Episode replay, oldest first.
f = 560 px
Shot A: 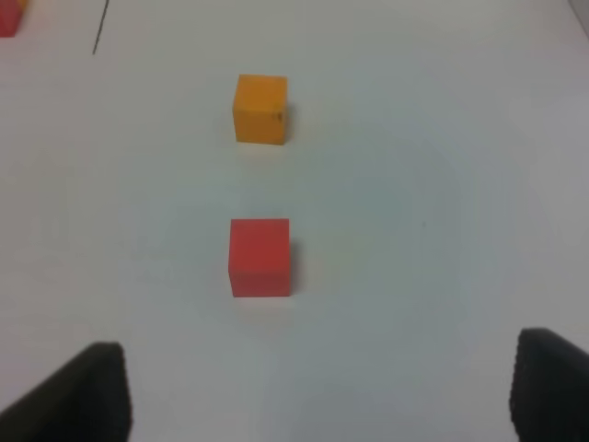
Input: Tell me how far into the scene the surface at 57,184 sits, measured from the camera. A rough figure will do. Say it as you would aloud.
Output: forty-five centimetres
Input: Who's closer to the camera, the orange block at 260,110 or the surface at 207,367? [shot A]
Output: the surface at 207,367
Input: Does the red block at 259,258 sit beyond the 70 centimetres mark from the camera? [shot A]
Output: no
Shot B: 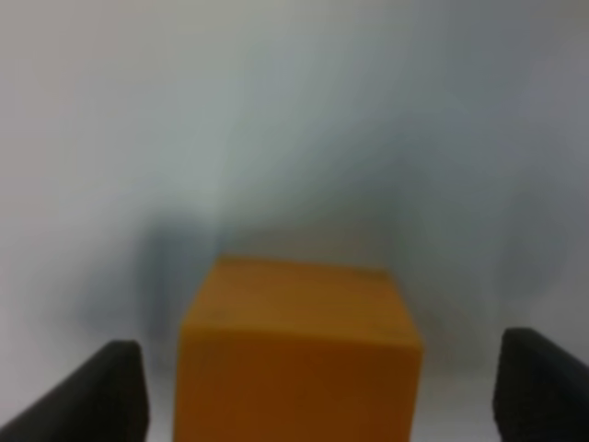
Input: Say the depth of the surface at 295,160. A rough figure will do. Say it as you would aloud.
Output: twelve centimetres
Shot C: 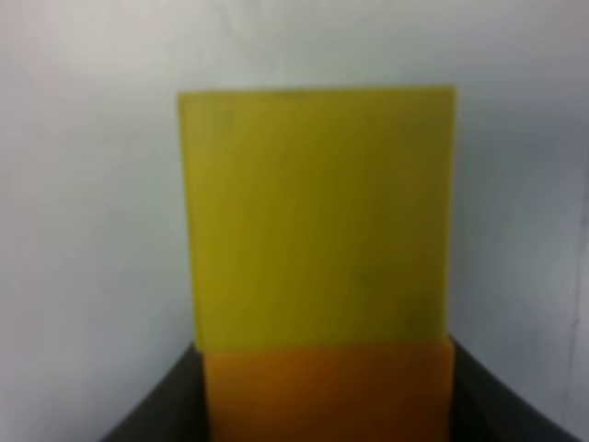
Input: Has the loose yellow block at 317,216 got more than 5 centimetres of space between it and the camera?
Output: yes
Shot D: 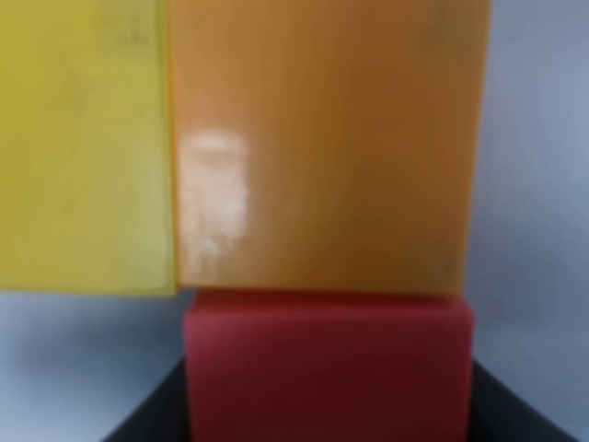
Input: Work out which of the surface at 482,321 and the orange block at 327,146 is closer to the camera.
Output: the orange block at 327,146
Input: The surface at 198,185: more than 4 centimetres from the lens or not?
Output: yes
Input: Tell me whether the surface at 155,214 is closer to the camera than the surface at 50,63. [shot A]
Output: yes
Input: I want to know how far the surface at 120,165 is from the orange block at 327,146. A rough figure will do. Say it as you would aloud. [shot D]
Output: three centimetres
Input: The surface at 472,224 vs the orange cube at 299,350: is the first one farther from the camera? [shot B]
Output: yes
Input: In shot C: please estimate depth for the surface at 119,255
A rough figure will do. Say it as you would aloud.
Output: twelve centimetres
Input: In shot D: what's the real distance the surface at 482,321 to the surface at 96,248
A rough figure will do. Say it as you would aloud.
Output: eight centimetres
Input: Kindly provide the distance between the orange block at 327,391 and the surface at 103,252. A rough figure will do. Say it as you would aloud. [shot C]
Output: six centimetres
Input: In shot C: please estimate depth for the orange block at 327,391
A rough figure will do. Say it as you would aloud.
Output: ten centimetres
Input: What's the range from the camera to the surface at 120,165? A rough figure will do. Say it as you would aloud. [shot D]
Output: eight centimetres
